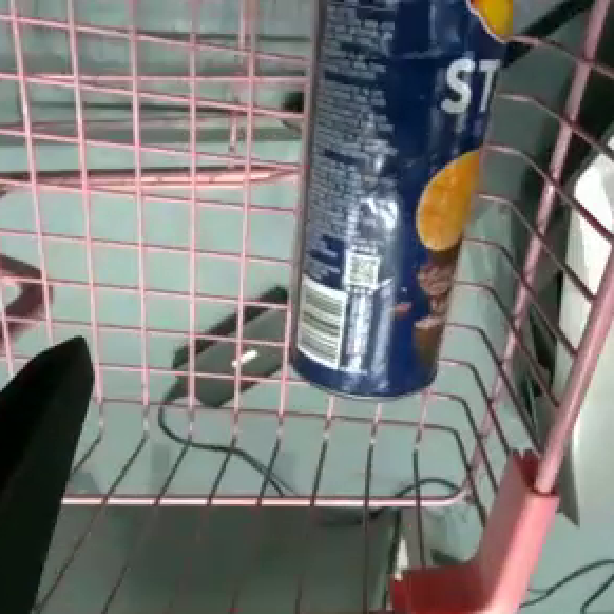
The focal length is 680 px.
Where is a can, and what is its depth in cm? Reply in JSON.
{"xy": [406, 51], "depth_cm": 21.9}
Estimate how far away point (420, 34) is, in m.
0.215
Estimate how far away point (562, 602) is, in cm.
130.2
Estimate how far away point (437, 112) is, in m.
0.230
